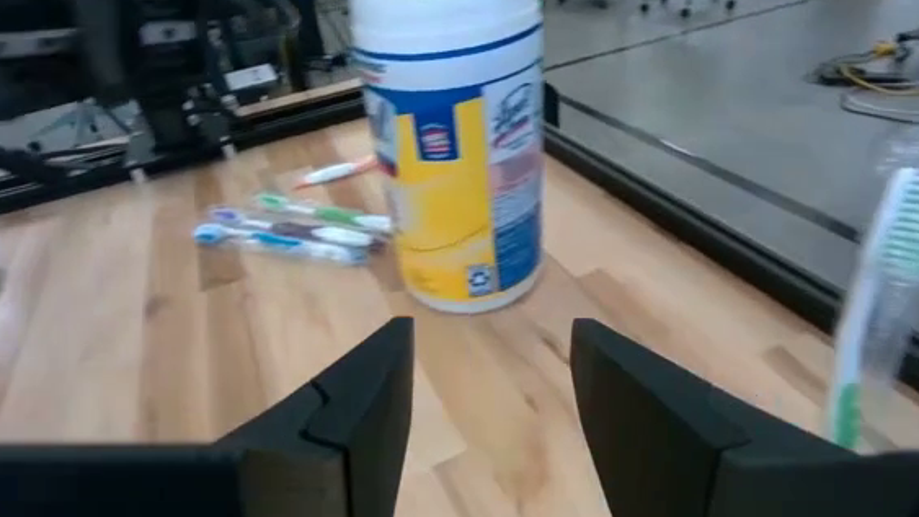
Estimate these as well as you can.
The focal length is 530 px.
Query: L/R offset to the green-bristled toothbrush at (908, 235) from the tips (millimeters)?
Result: It's 120 millimeters right.
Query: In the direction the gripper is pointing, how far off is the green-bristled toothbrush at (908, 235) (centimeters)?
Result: Still 4.4 centimeters.
